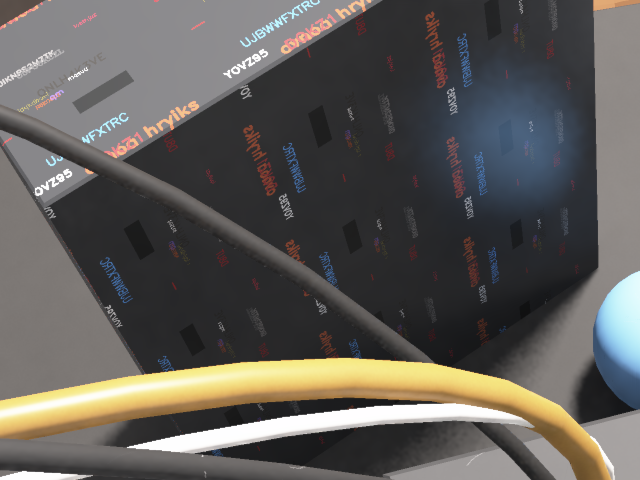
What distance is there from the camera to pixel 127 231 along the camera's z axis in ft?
1.198

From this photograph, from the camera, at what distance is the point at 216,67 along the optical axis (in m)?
0.354

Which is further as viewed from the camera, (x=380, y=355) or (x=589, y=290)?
(x=589, y=290)

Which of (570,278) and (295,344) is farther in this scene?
(570,278)

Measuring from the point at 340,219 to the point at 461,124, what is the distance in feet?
0.144

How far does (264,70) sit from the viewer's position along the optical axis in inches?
13.84

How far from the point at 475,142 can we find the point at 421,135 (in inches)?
0.99

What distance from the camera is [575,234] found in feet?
1.657

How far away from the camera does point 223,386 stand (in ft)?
0.930

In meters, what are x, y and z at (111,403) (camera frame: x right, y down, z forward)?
(-0.039, 0.031, 0.275)

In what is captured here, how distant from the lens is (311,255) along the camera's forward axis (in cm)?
42.0

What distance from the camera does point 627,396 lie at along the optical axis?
478mm

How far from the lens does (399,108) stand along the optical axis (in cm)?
39.3

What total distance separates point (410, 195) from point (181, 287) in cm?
7.6

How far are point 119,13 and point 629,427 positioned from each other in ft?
0.593

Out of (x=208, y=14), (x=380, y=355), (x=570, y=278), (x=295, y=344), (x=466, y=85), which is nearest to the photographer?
(x=208, y=14)

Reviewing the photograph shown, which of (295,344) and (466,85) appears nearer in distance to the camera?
(466,85)

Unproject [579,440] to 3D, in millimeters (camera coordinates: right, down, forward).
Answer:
(62, 48, 348)

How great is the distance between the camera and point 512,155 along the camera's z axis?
1.456ft

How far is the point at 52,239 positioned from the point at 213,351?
0.582 ft

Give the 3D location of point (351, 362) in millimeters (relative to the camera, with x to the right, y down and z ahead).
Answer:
(6, 25, 299)

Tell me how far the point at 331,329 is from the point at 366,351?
0.090 ft

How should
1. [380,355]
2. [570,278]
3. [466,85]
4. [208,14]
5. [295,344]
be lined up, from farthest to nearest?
[570,278]
[380,355]
[295,344]
[466,85]
[208,14]
